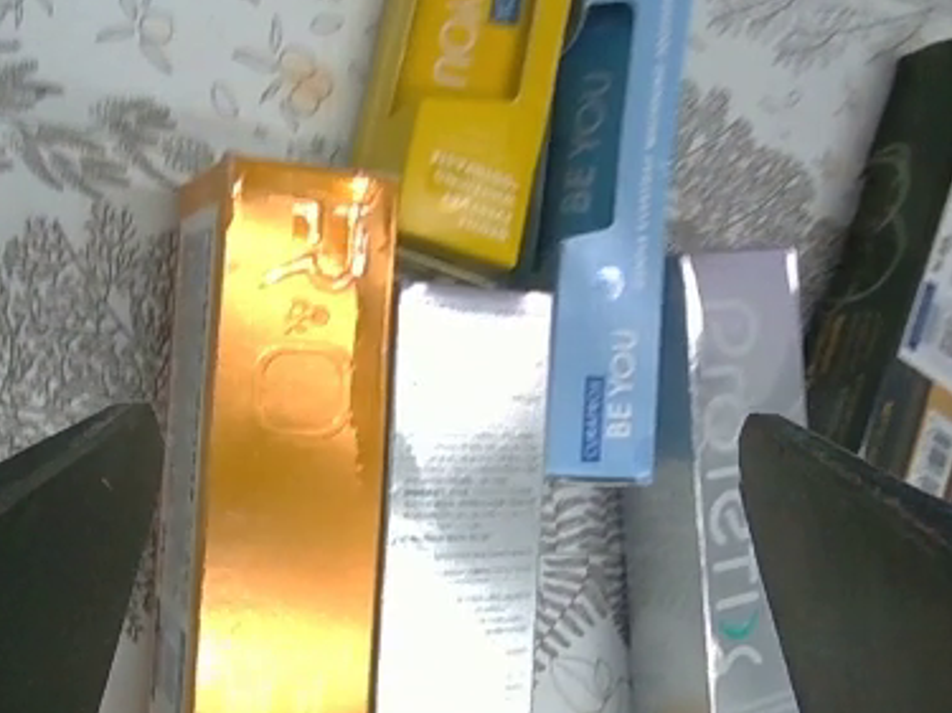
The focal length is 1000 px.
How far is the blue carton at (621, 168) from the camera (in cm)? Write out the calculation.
Physical size ≈ 3.3 cm
Endpoints: (545, 162), (669, 172)
Size in pixels = √((669 − 545)² + (172 − 162)²) = 124 px
Depth = focal length × physical size / size in pixels = 1000 × 3.3 / 124 = 26.6 cm
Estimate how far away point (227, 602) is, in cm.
20.7
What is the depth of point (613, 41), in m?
0.269
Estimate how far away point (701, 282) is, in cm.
27.8
